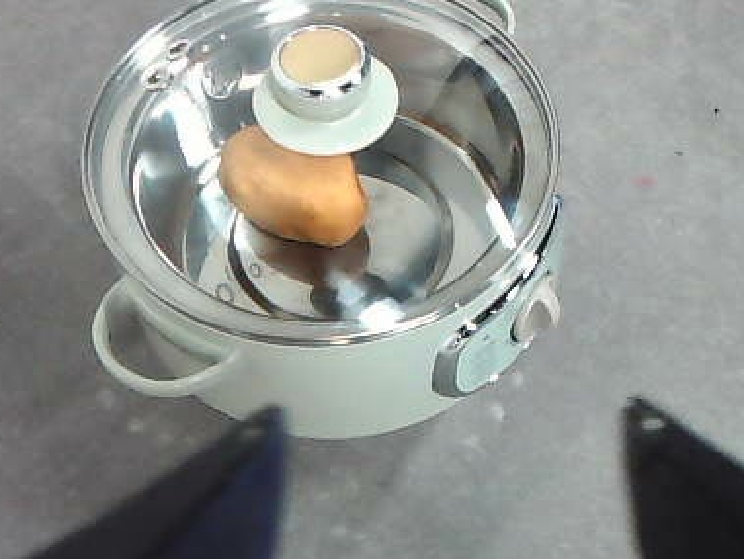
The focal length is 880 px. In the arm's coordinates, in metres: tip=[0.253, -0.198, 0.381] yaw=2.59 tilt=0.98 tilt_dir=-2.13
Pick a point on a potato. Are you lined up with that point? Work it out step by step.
Potato: pixel (293, 190)
Where the gripper would land, going straight down: below the image
Offset right in the image ≈ -0.083 m
Offset up in the image ≈ 0.246 m
Image right, in the arm's axes = (cos(yaw), sin(yaw)) = (cos(2.59), sin(2.59)) = (-0.852, 0.524)
Image up, in the arm's axes = (-sin(yaw), cos(yaw)) = (-0.524, -0.852)
Move = offset right × image right + offset up × image up = -0.083 × (-0.852, 0.524) + 0.246 × (-0.524, -0.852) = (-0.058, -0.253) m
Target = tip + move = (0.253, -0.198) + (-0.058, -0.253) = (0.195, -0.451) m
Distance to move = √((-0.058)² + (-0.253)²) = 0.260 m
Lined up (within 0.02 m)? 0.260 ≥ 0.02, so no
